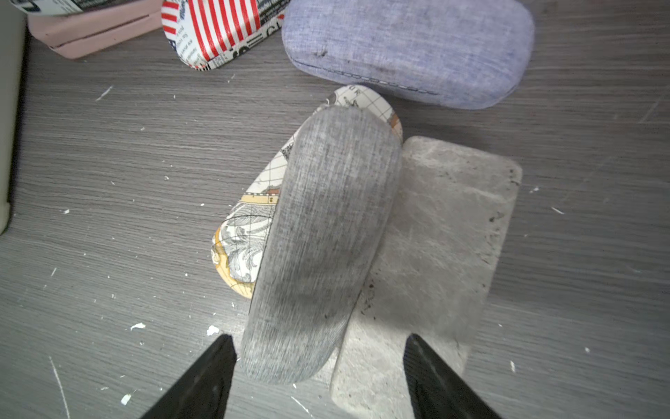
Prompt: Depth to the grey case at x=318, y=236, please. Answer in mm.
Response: 109 mm

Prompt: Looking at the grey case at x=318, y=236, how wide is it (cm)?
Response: 5.4 cm

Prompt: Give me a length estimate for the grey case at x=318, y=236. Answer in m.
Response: 0.136 m

